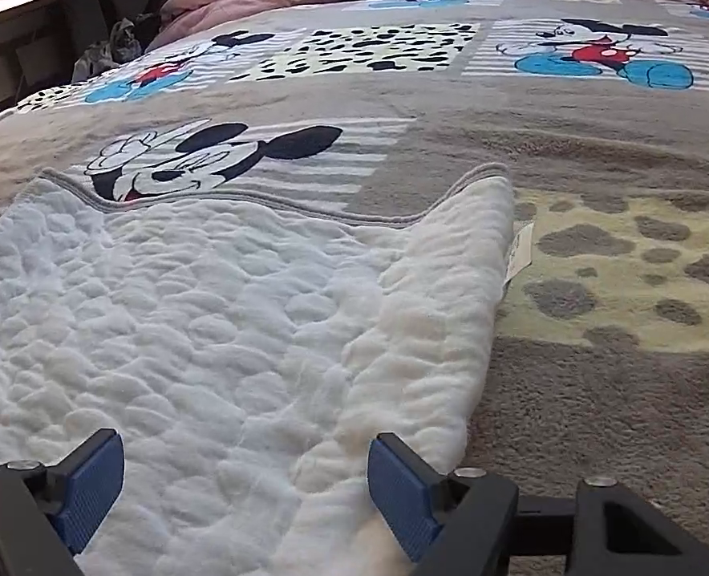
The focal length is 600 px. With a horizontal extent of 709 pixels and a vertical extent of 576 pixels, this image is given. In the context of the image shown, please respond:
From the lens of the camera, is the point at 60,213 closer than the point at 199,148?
Yes

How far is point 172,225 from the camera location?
0.921 ft

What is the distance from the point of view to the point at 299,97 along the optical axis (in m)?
0.540

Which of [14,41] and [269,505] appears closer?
[269,505]

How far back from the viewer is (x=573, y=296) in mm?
239

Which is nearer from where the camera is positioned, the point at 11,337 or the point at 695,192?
the point at 11,337

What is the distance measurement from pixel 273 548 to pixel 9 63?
84.44 inches

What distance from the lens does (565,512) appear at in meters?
0.087

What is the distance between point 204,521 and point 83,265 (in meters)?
0.173

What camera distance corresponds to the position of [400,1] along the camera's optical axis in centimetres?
106.1

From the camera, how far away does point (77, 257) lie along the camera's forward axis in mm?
288

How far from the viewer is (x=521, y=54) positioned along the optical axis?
0.590 m

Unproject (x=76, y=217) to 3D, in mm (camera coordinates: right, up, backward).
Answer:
(-162, 43, -323)

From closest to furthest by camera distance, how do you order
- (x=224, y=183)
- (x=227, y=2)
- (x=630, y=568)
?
1. (x=630, y=568)
2. (x=224, y=183)
3. (x=227, y=2)

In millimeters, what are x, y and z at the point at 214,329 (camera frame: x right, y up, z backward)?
(-51, -15, -216)

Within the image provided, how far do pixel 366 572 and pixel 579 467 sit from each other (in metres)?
0.080

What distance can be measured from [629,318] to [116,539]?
0.656ft

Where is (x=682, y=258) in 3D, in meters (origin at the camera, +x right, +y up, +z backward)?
(0.157, 0.014, -0.252)

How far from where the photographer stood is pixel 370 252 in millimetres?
261

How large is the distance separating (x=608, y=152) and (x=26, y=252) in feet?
1.145

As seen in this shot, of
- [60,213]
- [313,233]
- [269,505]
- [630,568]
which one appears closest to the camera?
[630,568]

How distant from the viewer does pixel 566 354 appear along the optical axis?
0.692 ft

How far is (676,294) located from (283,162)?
260mm
